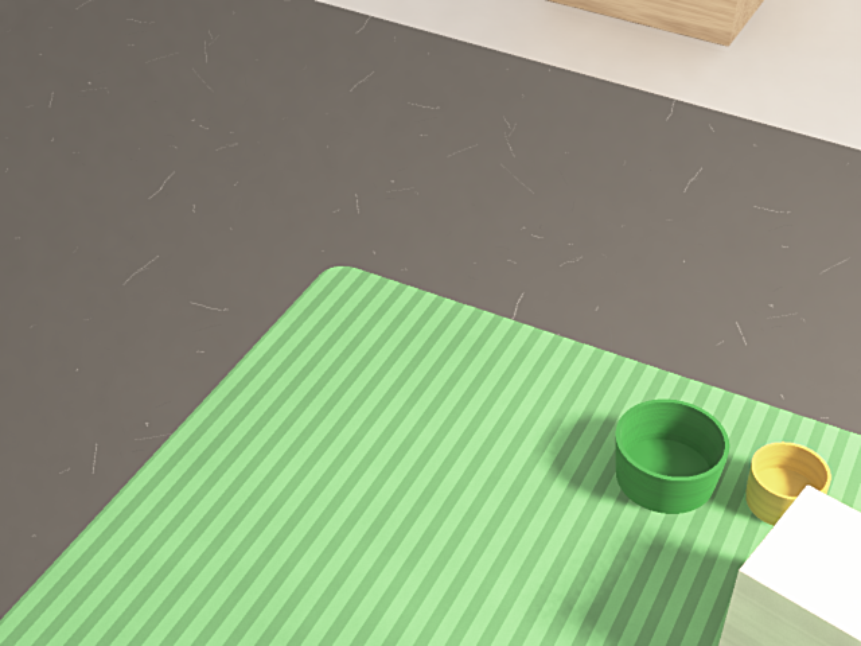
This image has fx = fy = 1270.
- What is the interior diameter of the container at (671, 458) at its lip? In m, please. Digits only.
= 0.043
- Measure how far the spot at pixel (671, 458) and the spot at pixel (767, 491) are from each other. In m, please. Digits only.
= 0.048
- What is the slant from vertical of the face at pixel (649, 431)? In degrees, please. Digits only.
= 7
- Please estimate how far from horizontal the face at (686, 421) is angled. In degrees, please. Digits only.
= 84
